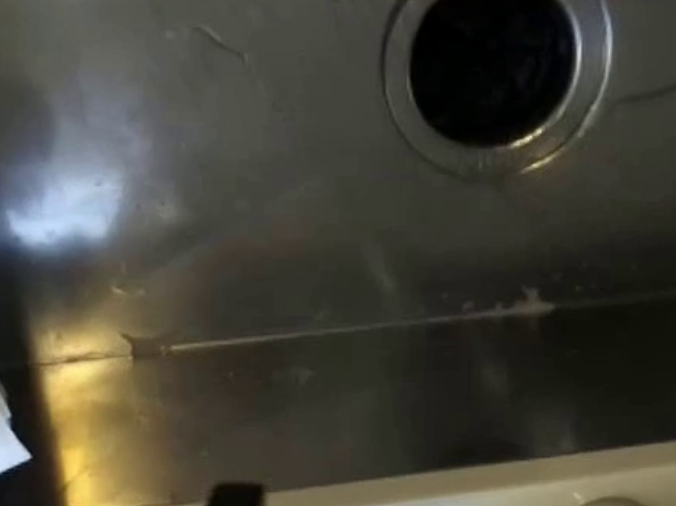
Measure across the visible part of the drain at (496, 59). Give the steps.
Real size ≈ 11.6 cm
Opposite edges: (384, 59), (609, 59)
Size in pixels = 609 - 384 = 225 px
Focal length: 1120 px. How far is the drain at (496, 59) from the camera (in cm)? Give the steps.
Depth = focal length · real size / size in pixels = 1120 · 11.6 / 225 = 57.7 cm
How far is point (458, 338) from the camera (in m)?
0.625
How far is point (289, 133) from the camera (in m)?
0.565
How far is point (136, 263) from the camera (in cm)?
58.5
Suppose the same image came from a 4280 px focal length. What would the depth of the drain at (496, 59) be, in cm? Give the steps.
Depth = focal length · real size / size in pixels = 4280 · 11.6 / 225 = 220.7 cm
